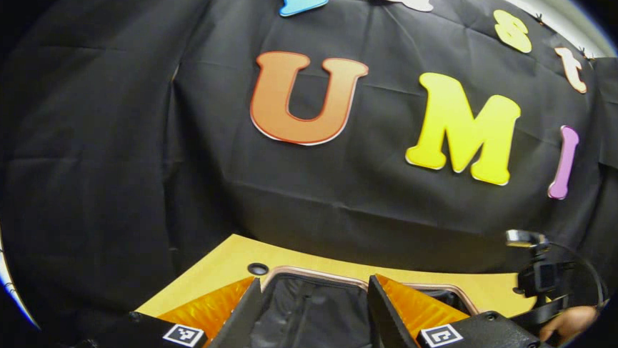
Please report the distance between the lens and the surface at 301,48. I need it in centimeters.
around 53.9 cm
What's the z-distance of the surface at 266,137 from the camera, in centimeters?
around 57.0 cm
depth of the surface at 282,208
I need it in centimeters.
around 57.8 cm
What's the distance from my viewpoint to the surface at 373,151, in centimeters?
around 52.6 cm
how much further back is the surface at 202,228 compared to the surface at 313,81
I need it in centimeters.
around 8.5 cm
